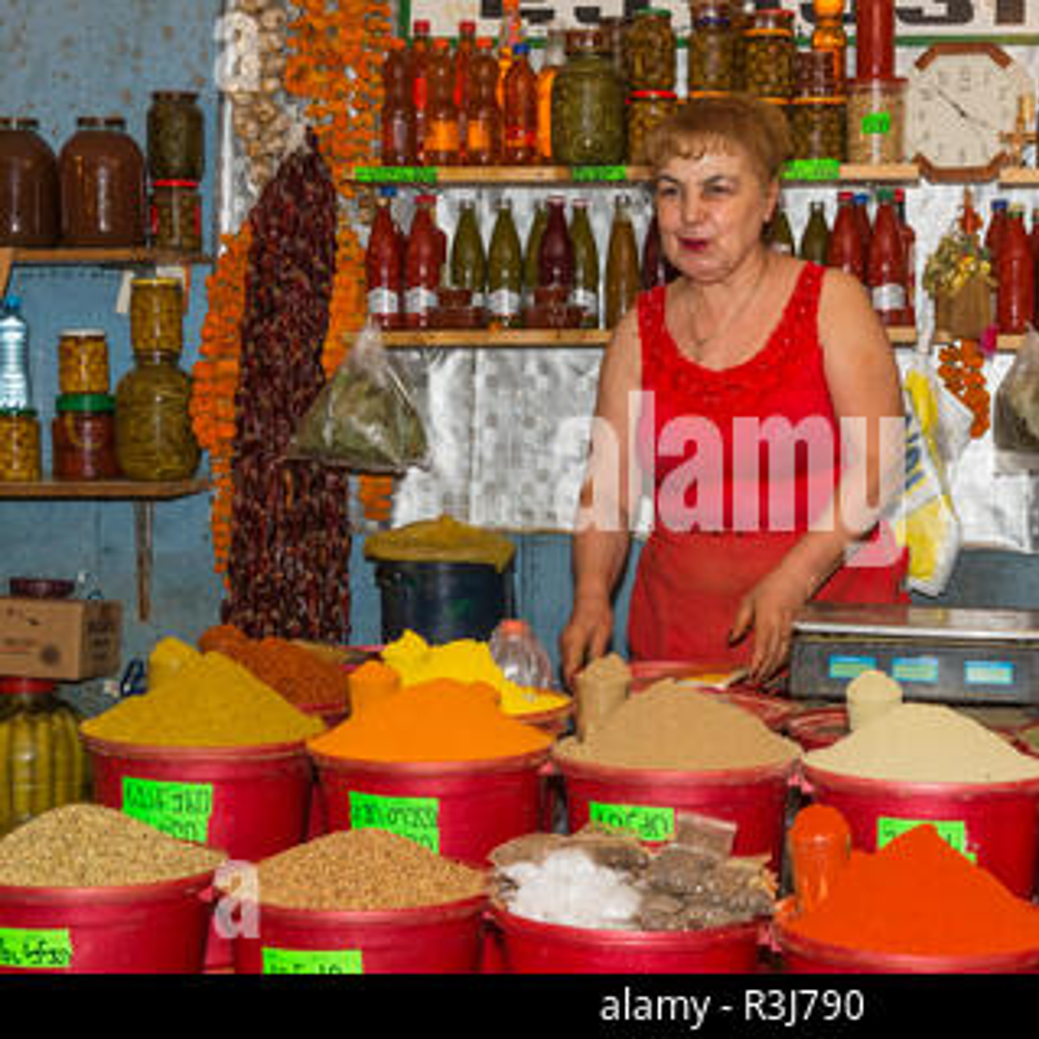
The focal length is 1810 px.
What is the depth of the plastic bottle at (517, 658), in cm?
223.6
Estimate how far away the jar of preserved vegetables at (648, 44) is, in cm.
450.0
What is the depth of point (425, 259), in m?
4.71
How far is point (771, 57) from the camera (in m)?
4.45
